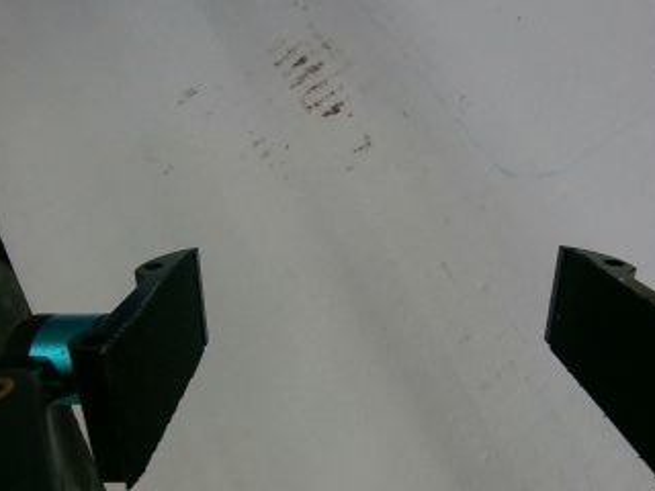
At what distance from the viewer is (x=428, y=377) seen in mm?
253

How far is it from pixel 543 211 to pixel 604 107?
8.2 cm

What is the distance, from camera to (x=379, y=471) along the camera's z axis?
24.5cm

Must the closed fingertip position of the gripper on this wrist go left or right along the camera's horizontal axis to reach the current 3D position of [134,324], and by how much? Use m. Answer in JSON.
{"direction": "left", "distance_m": 0.040}

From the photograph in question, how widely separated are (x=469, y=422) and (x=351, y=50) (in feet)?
0.820

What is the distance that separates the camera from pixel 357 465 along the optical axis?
9.73 inches

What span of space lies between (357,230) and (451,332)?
0.271 feet

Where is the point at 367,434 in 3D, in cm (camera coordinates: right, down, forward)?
(2.2, 10.7, 25.0)

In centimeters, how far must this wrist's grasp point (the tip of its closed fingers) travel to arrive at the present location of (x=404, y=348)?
16.0

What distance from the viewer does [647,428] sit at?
0.238 ft

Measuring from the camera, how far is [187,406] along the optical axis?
265mm

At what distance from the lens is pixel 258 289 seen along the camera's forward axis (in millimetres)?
276

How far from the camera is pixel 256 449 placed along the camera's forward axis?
0.255 m

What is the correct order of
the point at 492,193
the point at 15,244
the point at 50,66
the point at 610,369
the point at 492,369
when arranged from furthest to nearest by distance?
the point at 50,66 > the point at 15,244 > the point at 492,193 > the point at 492,369 > the point at 610,369

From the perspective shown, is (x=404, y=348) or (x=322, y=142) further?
(x=322, y=142)

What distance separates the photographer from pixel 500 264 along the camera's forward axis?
0.865 feet

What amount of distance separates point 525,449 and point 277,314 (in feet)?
0.516

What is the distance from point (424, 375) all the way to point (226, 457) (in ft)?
0.406

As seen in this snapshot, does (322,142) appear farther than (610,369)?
Yes

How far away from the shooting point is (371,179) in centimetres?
28.4

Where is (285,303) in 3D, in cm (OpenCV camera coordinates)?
(-2.6, 3.6, 27.2)

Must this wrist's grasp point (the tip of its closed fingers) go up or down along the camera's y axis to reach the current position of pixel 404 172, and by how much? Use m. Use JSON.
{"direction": "up", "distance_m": 0.053}

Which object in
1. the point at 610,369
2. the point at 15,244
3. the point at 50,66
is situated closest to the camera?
the point at 610,369

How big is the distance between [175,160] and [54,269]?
0.353 ft

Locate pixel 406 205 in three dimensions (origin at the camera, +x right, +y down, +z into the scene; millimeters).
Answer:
(49, -25, 278)

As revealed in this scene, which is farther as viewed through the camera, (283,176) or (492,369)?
(283,176)

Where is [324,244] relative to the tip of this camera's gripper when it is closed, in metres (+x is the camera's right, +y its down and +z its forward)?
(-0.011, -0.007, 0.165)
